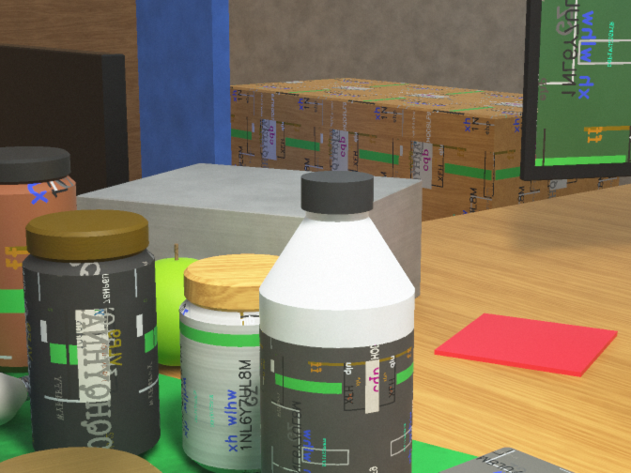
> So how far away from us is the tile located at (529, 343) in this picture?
About 0.753 m.
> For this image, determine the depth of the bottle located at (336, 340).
0.449 m, roughly.
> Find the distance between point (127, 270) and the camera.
Estimated at 0.544 m.
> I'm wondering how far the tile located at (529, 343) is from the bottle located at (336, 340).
~0.333 m
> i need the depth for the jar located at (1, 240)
It's about 0.680 m away.
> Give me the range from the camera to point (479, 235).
About 1.098 m from the camera.
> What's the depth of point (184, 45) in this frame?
Approximately 1.971 m.
